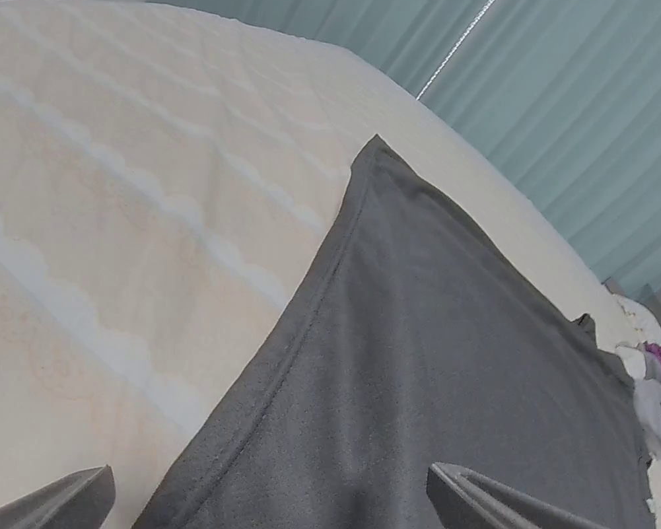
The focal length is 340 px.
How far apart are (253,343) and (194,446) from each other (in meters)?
0.05

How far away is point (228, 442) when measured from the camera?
0.10m

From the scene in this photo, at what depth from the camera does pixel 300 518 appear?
0.317ft

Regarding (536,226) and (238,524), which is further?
(536,226)

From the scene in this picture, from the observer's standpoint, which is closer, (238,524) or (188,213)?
(238,524)

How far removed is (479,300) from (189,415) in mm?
249

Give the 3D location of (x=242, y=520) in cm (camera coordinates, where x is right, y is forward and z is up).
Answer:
(-2.5, 8.7, -8.1)

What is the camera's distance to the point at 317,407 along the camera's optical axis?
0.13m

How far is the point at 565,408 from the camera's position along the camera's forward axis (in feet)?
0.90

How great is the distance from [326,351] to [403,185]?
24.6 cm

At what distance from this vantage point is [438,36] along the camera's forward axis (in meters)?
1.34

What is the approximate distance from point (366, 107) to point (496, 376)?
0.49 meters

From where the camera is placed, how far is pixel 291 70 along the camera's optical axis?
0.48m

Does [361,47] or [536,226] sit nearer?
[536,226]

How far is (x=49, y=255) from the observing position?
0.11 meters

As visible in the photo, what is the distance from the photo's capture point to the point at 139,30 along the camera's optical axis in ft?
1.03

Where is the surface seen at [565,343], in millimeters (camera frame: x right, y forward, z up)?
(292, 379, -87)

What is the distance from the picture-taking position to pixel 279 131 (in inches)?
11.77

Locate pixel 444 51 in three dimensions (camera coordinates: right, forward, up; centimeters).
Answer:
(51.0, 135.5, 91.5)

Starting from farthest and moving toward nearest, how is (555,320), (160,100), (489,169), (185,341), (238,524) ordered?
(489,169) → (555,320) → (160,100) → (185,341) → (238,524)

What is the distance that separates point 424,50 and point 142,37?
1.41 meters

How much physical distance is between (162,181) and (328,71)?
1.933 feet

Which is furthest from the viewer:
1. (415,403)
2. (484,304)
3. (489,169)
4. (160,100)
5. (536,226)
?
(489,169)
